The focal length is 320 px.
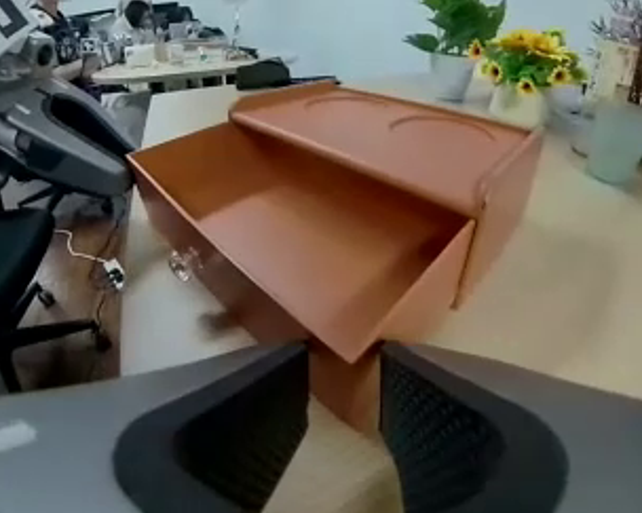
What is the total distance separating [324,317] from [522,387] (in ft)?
0.380

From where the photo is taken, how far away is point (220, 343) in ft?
0.578

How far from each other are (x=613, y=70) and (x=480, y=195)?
382mm

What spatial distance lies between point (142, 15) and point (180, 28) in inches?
17.17

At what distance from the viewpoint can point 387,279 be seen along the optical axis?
0.192 meters

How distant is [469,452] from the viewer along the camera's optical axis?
0.069 metres

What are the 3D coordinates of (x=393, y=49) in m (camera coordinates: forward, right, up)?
(1.209, 0.321, 0.925)

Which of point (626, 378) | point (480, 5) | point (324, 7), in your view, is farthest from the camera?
point (324, 7)

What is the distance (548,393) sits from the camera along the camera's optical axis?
0.065 meters

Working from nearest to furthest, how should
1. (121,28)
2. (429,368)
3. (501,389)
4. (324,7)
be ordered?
(501,389)
(429,368)
(324,7)
(121,28)

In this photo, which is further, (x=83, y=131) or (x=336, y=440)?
(x=83, y=131)

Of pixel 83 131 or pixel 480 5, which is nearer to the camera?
pixel 83 131

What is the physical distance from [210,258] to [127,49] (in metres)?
1.498

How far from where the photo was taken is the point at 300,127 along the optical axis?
0.806 ft

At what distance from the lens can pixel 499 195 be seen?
6.05 inches

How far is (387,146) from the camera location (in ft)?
0.652

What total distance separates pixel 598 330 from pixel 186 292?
264 millimetres

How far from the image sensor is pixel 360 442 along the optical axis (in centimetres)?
13.9

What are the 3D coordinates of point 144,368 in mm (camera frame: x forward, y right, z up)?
(161, -93, -62)

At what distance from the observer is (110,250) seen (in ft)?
4.467

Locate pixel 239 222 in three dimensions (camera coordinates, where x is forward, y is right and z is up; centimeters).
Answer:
(23.9, -6.2, 2.4)

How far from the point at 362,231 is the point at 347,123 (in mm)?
92

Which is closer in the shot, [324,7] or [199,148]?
[199,148]
